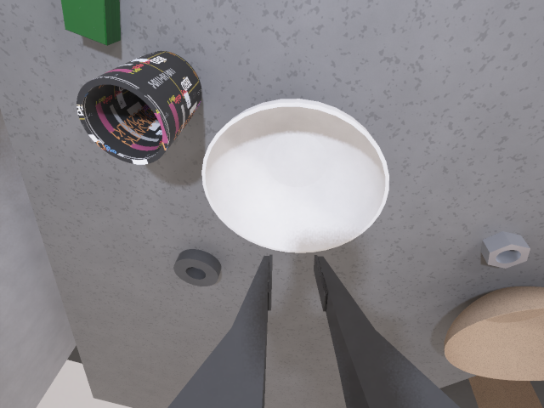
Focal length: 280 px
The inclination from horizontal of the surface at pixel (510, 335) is 37 deg.
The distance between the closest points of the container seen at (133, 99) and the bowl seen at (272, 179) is 2.5 cm.
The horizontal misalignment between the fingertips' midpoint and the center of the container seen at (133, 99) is 13.5 cm.
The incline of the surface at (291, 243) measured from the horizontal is 79 deg.
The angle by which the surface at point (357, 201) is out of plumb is 33 deg.
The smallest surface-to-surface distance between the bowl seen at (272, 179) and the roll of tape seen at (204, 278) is 13.6 cm.
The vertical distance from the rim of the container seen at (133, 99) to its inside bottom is 8.3 cm.
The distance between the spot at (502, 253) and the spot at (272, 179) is 29.5 cm.
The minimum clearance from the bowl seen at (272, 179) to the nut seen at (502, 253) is 16.8 cm.
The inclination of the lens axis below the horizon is 48 deg.
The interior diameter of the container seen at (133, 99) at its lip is 5.8 cm.
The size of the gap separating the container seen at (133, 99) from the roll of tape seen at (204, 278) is 21.1 cm.
